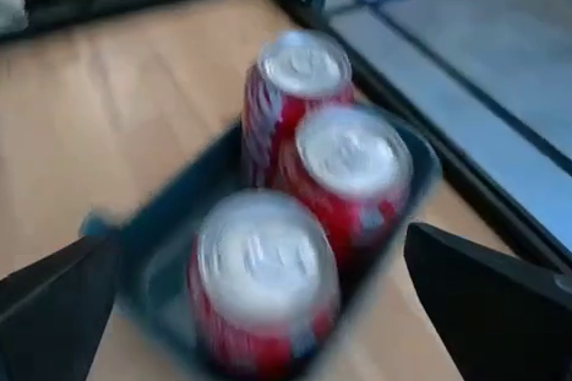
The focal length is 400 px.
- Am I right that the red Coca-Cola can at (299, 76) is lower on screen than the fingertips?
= No
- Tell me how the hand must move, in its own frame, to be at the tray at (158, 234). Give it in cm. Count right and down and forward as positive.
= [-6.1, 8.1, 15.9]
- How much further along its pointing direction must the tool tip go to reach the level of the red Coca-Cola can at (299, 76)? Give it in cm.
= 13.6
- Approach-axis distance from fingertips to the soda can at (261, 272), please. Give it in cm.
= 3.8
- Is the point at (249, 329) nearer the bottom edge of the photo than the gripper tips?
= Yes
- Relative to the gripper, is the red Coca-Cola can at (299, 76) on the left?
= No
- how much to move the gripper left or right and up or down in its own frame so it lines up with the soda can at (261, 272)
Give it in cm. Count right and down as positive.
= [0.2, 3.3]
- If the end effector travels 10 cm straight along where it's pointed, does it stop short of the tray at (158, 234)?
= Yes
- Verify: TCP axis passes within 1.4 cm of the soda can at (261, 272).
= No
